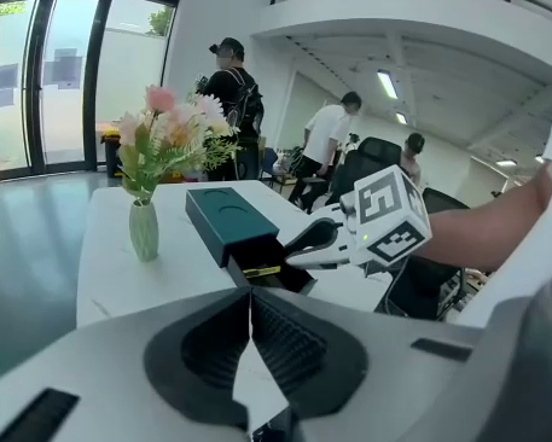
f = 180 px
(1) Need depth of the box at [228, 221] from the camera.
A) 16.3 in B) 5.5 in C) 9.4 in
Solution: A
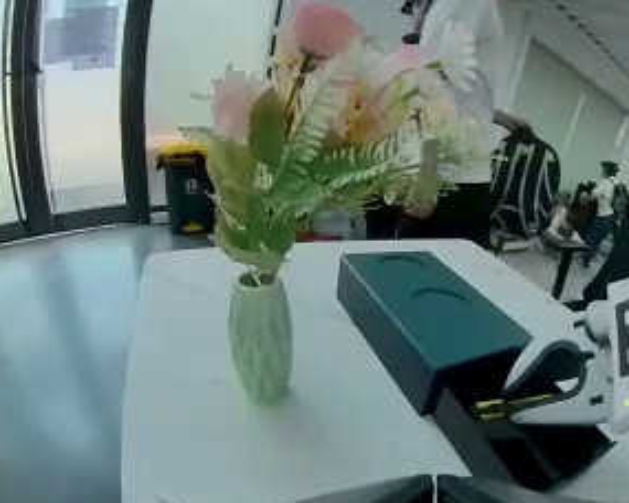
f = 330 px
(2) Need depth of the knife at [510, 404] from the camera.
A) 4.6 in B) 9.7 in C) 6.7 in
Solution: B
